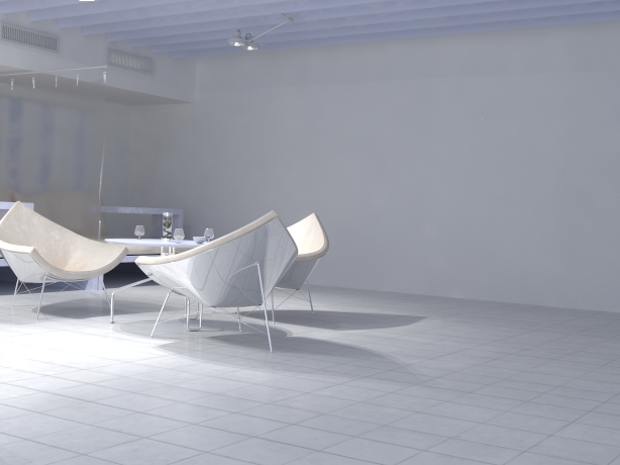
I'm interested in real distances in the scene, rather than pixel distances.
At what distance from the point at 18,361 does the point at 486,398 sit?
83.6 inches

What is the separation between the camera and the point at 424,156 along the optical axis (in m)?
9.00

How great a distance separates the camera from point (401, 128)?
9.13 metres

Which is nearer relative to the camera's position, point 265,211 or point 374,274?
point 374,274

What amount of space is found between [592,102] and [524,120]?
609mm

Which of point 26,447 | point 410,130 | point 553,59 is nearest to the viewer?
point 26,447

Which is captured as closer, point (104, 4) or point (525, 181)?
point (104, 4)

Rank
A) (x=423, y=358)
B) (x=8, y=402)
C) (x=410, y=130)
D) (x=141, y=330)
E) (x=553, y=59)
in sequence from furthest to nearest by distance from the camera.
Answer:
1. (x=410, y=130)
2. (x=553, y=59)
3. (x=141, y=330)
4. (x=423, y=358)
5. (x=8, y=402)

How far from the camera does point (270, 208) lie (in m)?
9.92

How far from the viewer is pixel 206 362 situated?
4.35m

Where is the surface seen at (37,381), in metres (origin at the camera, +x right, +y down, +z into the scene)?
(-1.14, 0.62, 3.66)

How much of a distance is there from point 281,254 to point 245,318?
4.48 feet

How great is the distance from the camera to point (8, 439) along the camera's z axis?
2.73m

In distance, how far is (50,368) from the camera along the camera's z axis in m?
3.97

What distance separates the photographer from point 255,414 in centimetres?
327

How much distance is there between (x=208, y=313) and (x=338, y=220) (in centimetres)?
331

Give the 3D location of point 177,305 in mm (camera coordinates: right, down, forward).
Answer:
(-1027, 567, 6862)

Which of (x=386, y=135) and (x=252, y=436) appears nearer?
(x=252, y=436)

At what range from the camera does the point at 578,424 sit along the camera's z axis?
3436mm

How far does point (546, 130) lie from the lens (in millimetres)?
8391

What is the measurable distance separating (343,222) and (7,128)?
3.53m

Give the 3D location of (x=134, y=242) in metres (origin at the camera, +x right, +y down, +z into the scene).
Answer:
(-1.07, 0.06, 5.39)

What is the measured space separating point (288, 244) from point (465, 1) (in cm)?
321
